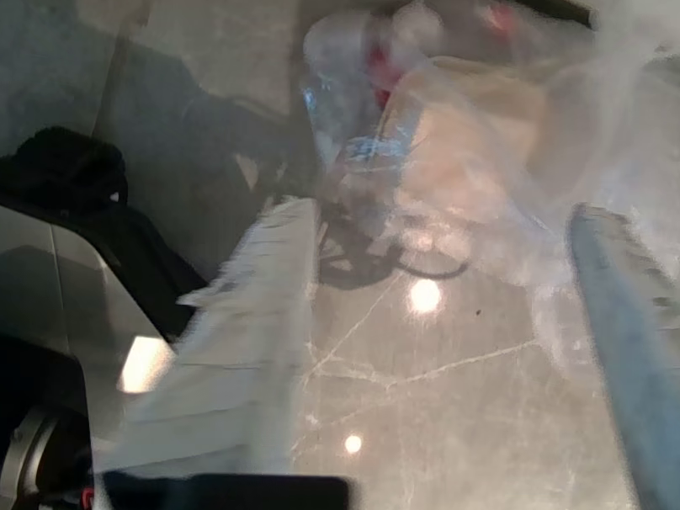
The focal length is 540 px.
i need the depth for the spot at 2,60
approximately 625 mm

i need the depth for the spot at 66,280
approximately 407 mm

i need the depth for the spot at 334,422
approximately 708 mm

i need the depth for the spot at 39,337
approximately 425 mm

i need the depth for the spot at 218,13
approximately 582 mm

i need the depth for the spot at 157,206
approximately 654 mm

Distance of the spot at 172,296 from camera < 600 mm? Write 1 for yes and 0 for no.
1

